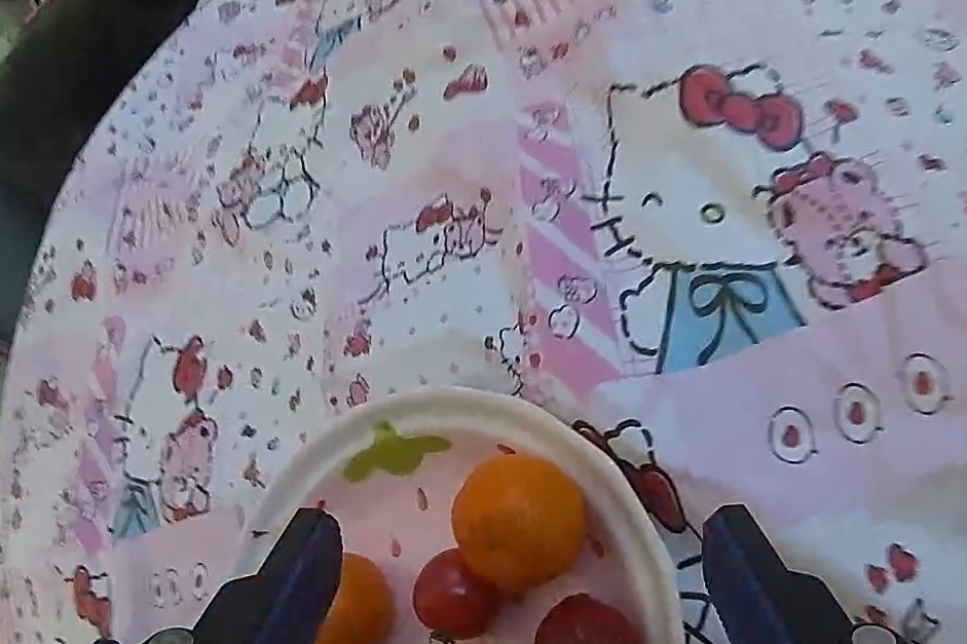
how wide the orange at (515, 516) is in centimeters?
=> approximately 4.2cm
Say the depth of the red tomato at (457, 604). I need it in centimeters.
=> approximately 20.3cm
